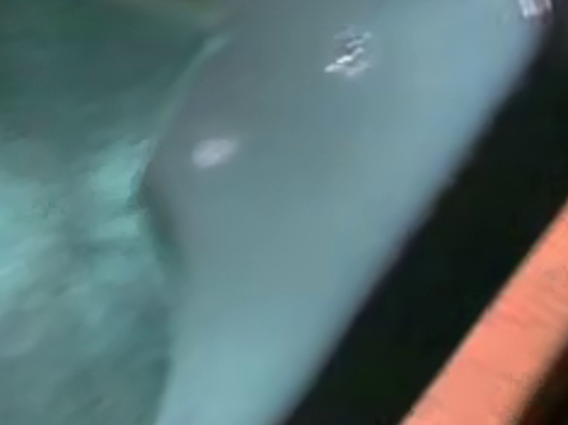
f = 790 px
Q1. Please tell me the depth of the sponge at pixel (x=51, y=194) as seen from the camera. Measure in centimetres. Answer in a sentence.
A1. The camera is 17.5 centimetres from the sponge at pixel (x=51, y=194).

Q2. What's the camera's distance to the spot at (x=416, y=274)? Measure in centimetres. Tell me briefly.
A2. 23.0 centimetres from the camera.

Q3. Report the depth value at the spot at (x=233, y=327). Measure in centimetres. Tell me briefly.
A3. Around 22.6 centimetres.

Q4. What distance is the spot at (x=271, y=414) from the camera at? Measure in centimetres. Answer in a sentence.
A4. The camera is 23.8 centimetres from the spot at (x=271, y=414).

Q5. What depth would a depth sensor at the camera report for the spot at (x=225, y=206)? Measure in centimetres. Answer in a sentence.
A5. I'd say 21.6 centimetres.

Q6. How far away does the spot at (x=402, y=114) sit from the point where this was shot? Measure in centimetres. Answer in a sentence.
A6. It's roughly 22.5 centimetres from the lens.

